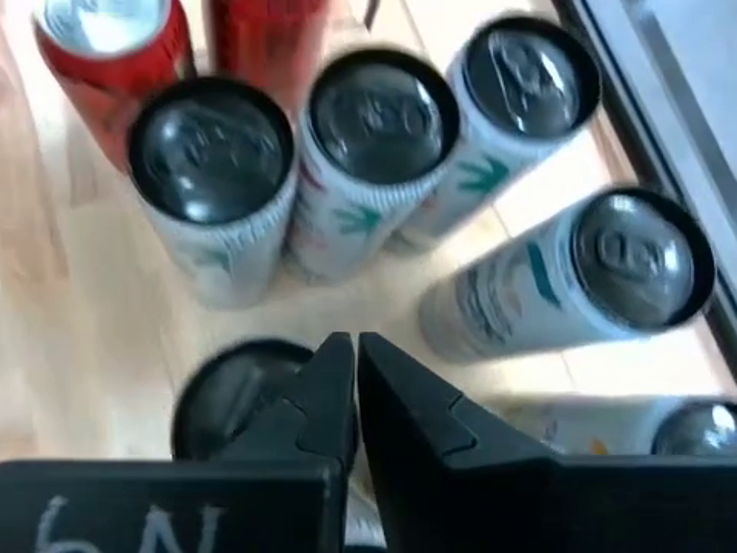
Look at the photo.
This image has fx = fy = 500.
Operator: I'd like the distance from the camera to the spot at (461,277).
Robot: 26.3 cm
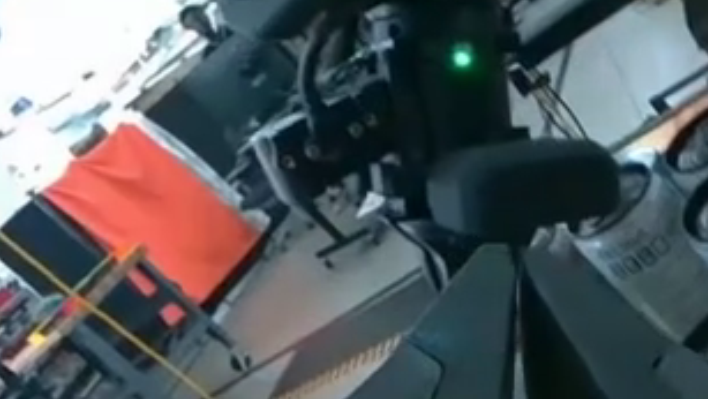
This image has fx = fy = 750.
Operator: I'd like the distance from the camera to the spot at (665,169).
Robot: 36.2 cm
